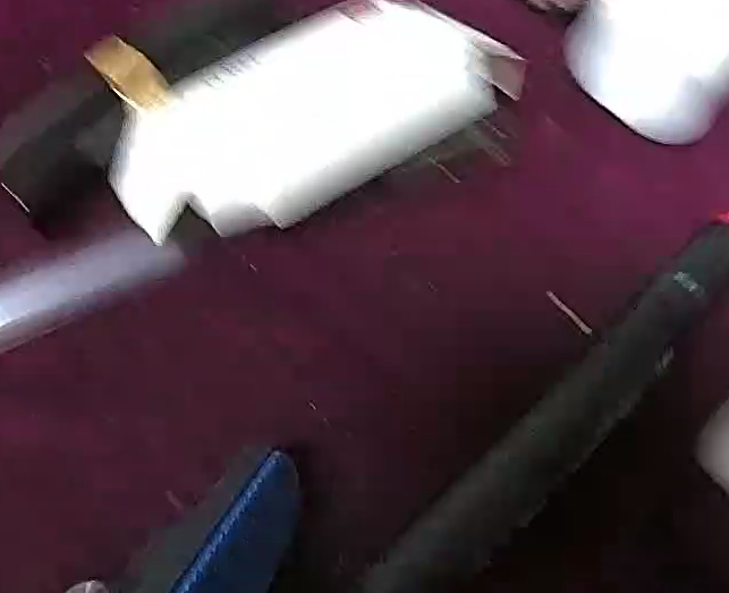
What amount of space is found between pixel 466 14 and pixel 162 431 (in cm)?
11.4

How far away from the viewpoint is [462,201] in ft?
0.441

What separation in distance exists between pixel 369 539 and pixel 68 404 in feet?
0.182

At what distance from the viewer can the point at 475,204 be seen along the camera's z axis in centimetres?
13.5

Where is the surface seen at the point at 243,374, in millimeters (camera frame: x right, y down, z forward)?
(-21, 13, 117)

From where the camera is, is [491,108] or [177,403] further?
[491,108]

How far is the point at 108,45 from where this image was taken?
0.140 m

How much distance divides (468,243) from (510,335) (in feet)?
0.064

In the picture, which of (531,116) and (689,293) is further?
(531,116)

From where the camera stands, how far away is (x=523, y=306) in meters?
0.127

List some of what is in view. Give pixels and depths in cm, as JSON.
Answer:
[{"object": "black marker", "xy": [543, 458], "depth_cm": 10.7}]

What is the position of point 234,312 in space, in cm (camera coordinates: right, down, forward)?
(-2.3, 0.3, 12.1)

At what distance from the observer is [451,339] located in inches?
4.86

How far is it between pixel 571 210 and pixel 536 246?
0.041ft

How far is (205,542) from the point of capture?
88 mm

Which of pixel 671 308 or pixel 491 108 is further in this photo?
pixel 491 108

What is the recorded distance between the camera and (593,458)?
0.383 feet

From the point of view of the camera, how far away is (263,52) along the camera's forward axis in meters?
0.122
